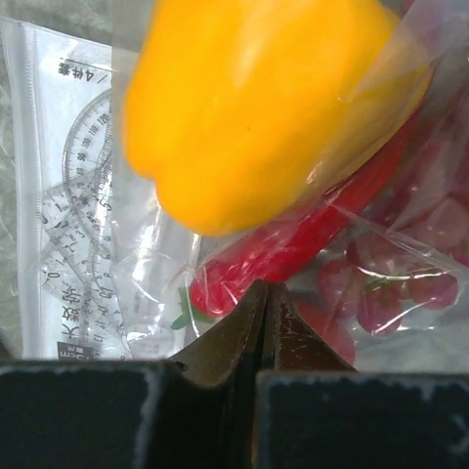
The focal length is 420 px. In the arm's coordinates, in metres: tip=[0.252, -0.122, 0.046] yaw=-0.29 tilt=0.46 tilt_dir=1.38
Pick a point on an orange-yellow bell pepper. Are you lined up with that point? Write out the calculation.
Orange-yellow bell pepper: at (259, 116)
Going straight down, the gripper lands at: (278, 241)
Error right in the image: about 0.000 m
Error up in the image: about 0.062 m
Image right, in the arm's axes = (cos(yaw), sin(yaw)) = (cos(-0.29), sin(-0.29)) = (0.958, -0.286)
Image up, in the arm's axes = (-sin(yaw), cos(yaw)) = (0.286, 0.958)
Move = error right * image right + error up * image up = 0.000 * (0.958, -0.286) + 0.062 * (0.286, 0.958) = (0.018, 0.059) m
New position = tip + move = (0.252, -0.122) + (0.018, 0.059) = (0.270, -0.063) m
Length of the move = sqrt(0.018^2 + 0.059^2) = 0.062 m
Lined up (within 0.02 m)? 0.062 >= 0.02, so no
